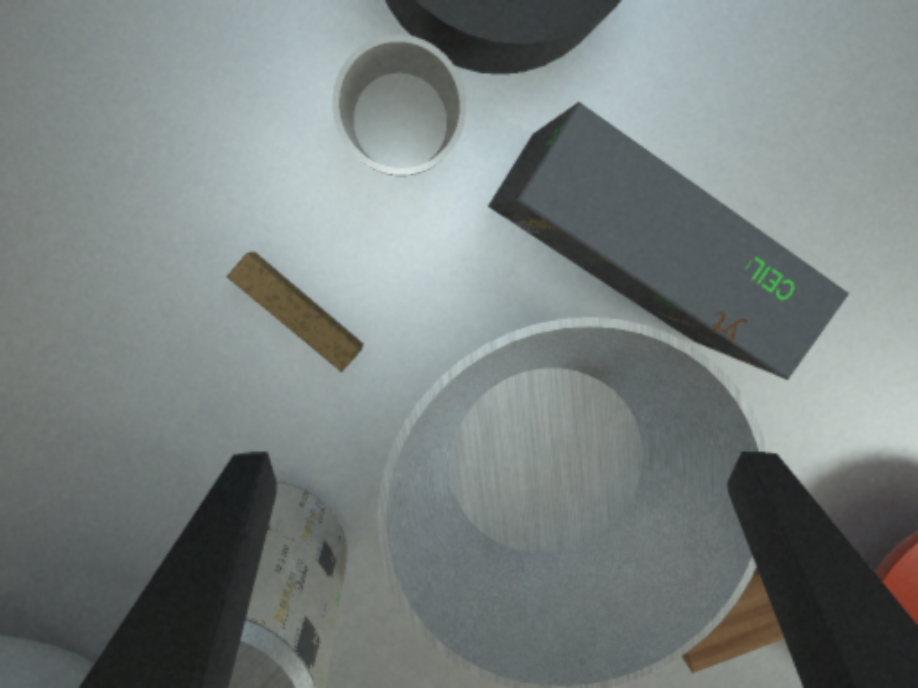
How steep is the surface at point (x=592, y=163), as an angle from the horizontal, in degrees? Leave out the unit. 0
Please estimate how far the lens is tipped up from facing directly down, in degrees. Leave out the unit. 12
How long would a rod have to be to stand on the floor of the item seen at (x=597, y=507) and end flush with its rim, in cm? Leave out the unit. 5.6
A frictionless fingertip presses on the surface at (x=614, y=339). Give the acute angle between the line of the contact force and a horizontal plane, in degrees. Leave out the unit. 22
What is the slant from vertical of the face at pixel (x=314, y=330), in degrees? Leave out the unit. 90
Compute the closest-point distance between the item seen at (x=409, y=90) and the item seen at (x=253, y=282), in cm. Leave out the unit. 6.0
